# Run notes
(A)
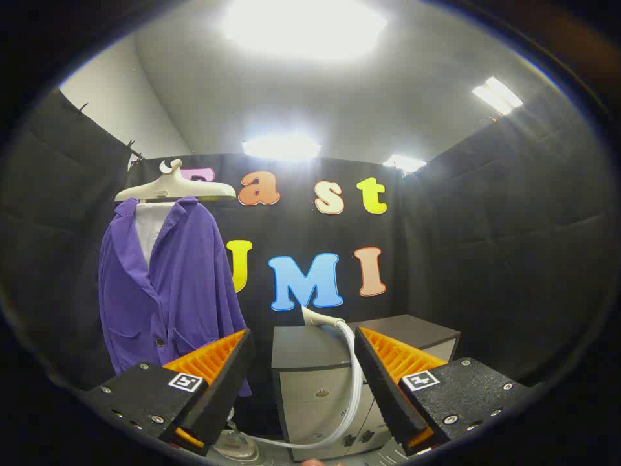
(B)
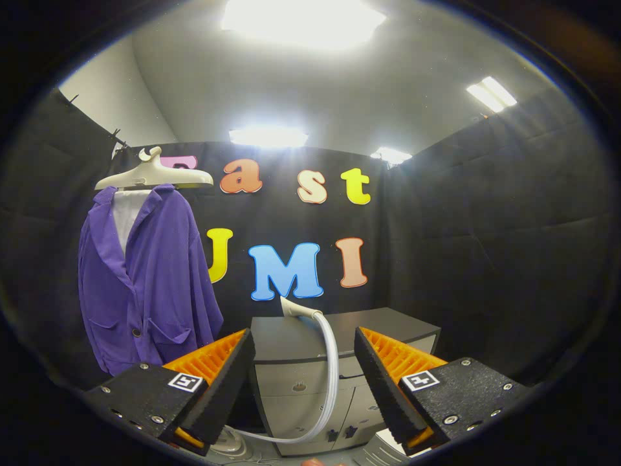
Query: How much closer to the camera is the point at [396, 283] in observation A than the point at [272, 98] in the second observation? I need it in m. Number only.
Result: 1.410
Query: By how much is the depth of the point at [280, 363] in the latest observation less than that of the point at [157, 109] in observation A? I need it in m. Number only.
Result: 1.584
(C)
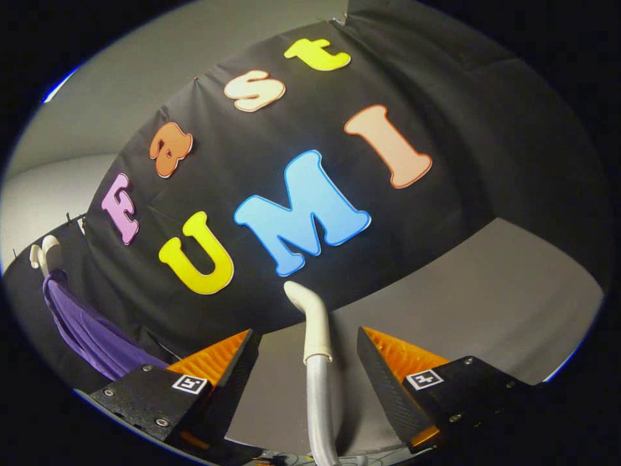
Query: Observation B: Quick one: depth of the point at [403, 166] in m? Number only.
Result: 1.139
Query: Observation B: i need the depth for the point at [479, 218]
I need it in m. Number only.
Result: 0.661
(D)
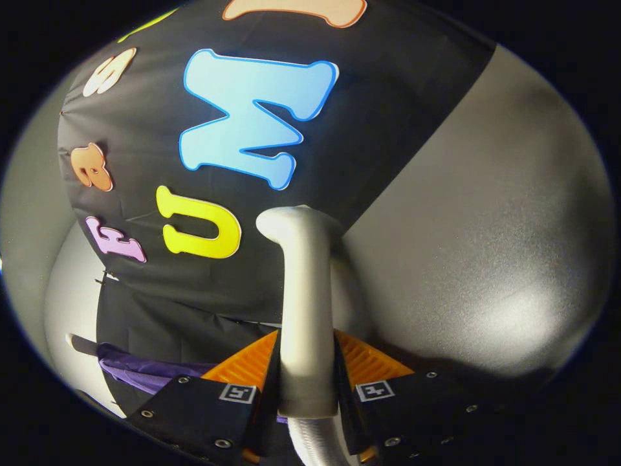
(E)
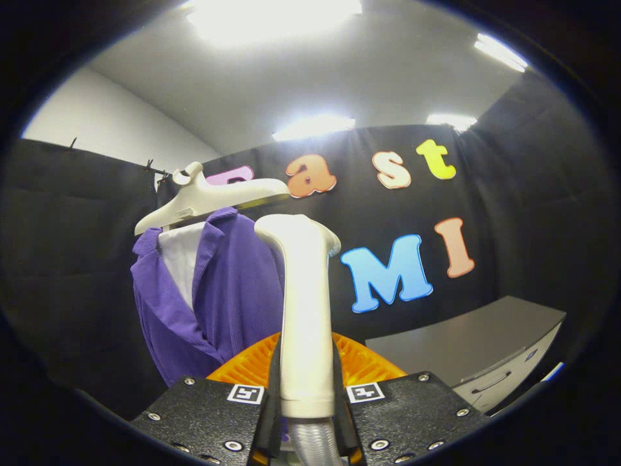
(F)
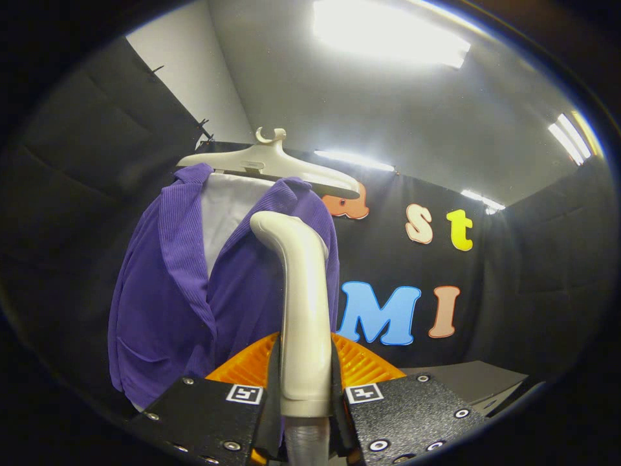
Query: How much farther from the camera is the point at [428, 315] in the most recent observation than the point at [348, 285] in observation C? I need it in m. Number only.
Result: 0.124
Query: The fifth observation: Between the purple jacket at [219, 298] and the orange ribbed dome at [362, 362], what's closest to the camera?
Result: orange ribbed dome
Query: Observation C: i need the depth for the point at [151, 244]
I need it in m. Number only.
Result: 0.689
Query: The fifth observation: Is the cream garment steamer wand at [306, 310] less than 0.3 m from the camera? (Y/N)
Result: Y.
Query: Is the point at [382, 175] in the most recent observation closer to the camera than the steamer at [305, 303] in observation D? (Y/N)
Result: N.
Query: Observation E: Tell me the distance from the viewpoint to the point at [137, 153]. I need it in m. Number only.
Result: 1.539
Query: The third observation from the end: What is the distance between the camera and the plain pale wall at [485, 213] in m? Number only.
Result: 0.084
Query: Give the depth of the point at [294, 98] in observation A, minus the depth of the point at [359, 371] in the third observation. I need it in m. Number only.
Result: 2.200
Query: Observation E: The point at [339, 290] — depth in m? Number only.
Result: 0.816
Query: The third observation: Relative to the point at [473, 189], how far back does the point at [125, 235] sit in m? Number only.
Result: 0.155
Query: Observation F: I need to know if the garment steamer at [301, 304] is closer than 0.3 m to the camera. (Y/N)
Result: Y.
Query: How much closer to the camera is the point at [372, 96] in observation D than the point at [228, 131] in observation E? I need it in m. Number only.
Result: 2.807
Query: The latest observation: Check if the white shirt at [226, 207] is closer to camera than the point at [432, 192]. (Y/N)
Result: Y.
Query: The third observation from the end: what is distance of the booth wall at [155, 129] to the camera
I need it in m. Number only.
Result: 0.342
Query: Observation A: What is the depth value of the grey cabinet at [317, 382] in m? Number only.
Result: 0.344
